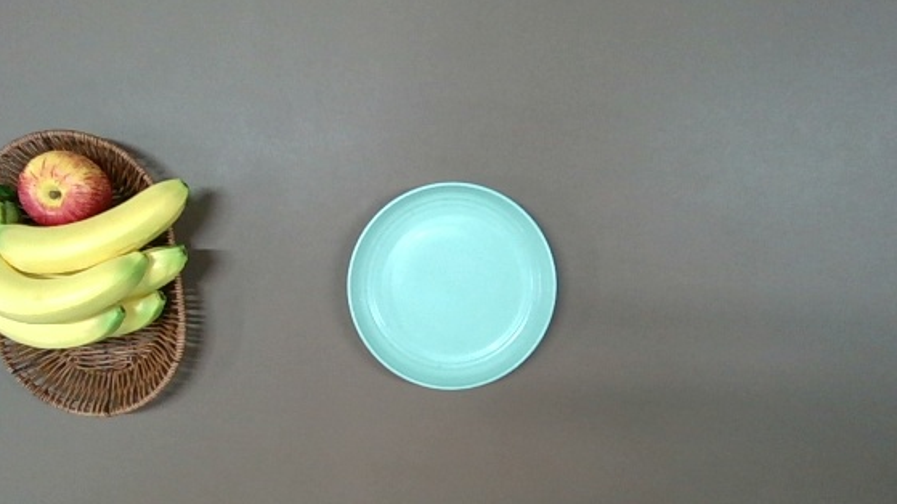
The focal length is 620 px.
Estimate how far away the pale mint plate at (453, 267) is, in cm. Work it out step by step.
Real size ≈ 20.0 cm
Edge pixels: (347, 286), (556, 286)
Size in the image = 556 - 347 = 209 px
Distance from the camera = focal length × real size / size in the image = 620 × 20.0 / 209 = 59.3 cm
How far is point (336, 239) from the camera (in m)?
0.618
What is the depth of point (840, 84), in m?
0.566
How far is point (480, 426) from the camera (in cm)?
64.5
